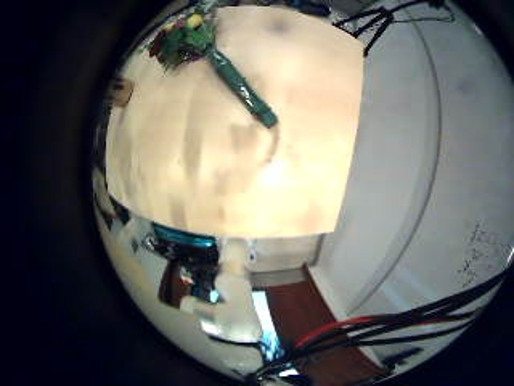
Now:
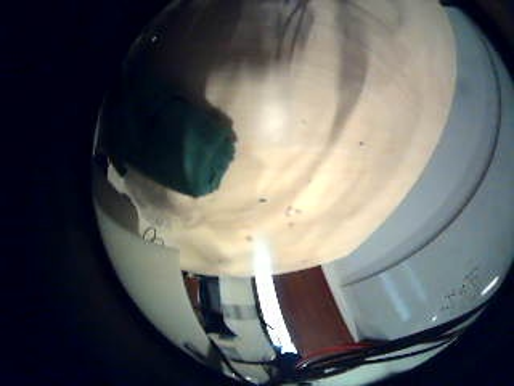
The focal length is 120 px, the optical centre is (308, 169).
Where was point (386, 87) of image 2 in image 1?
[311, 112]
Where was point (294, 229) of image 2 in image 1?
[287, 161]
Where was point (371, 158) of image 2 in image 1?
[311, 132]
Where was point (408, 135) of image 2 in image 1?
[327, 126]
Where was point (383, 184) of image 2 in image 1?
[323, 146]
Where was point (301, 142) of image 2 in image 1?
[290, 125]
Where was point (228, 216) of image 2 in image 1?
[266, 146]
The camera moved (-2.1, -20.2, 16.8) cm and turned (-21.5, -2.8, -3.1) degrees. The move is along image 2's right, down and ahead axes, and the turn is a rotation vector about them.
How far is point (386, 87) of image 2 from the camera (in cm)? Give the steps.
Match in image 1: (311, 112)
Lens distortion: too large to triangulate
Estimated depth: about 6.2 cm
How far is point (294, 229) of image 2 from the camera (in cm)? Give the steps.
Match in image 1: (287, 161)
Lens distortion: small
With the camera's turn undone = (287, 161) rotated by (21.5, 2.8, 3.1) degrees = (293, 111)
Disparity in y = 111 - 229 = -118 px
Pixels from centre = 111 - 169 = -58 px
Depth = (focal length * move down - pixels from centre * move ahead) / disparity = (120 * (-20.2) - (-58) * 16.8) / (-118) = (-2424 - (-974.4)) / (-118) = -1449.6 / (-118) = 12.3 cm
